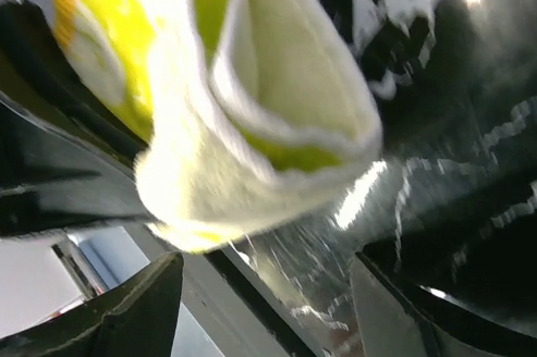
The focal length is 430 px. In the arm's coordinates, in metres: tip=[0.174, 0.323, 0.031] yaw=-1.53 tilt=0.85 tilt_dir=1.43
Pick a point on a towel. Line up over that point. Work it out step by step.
Towel: pixel (203, 39)
Spot straight below the gripper: (315, 226)
Error right in the image ≈ -0.010 m
Error up in the image ≈ 0.076 m
Image right, in the arm's axes = (cos(yaw), sin(yaw)) = (cos(-1.53), sin(-1.53)) = (0.041, -0.999)
Image up, in the arm's axes = (-sin(yaw), cos(yaw)) = (0.999, 0.041)
Move = error right * image right + error up * image up = -0.010 * (0.041, -0.999) + 0.076 * (0.999, 0.041) = (0.076, 0.013) m
Goal = tip + move = (0.174, 0.323) + (0.076, 0.013) = (0.250, 0.336) m
Length of the move = sqrt(0.076^2 + 0.013^2) = 0.077 m
Lined up to begin with (within 0.02 m)? 0.077 >= 0.02, so no
